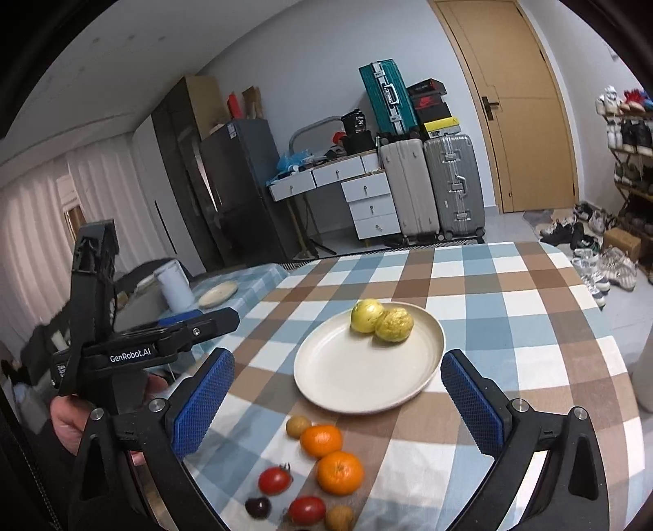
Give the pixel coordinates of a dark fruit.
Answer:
[258, 507]

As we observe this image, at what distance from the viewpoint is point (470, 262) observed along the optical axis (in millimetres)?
480

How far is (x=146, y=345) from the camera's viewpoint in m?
0.140

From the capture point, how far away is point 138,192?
2.326 m

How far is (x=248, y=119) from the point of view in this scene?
1.956 m

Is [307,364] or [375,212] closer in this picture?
[307,364]

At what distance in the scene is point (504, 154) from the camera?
1784mm

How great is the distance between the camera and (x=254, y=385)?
1.144 ft

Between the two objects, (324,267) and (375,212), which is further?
(375,212)

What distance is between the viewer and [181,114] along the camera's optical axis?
6.647 ft

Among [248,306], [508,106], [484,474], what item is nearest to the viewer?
[484,474]

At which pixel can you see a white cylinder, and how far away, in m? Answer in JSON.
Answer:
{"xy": [176, 286], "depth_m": 1.036}

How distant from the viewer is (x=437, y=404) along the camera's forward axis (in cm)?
23.5

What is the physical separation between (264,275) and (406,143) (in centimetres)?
146.2

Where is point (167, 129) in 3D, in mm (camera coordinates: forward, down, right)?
(2198, -1965, -2186)

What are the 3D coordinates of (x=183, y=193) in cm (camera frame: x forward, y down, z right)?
(262.8, -114.6, -198.6)

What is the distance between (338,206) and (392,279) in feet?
7.347

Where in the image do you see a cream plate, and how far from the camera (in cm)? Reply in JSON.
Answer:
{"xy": [347, 380], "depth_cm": 30.8}

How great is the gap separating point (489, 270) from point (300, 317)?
1.277 feet

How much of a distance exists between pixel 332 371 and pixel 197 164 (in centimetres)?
297.2
